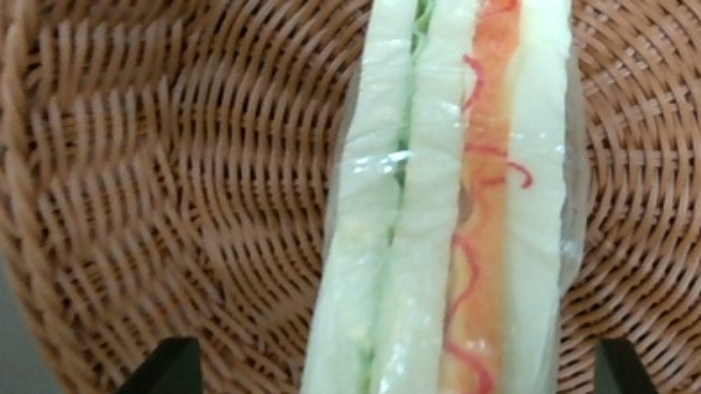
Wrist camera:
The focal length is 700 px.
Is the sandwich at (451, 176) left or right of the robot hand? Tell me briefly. From the hand's current position, the sandwich at (451, 176) is to the right.
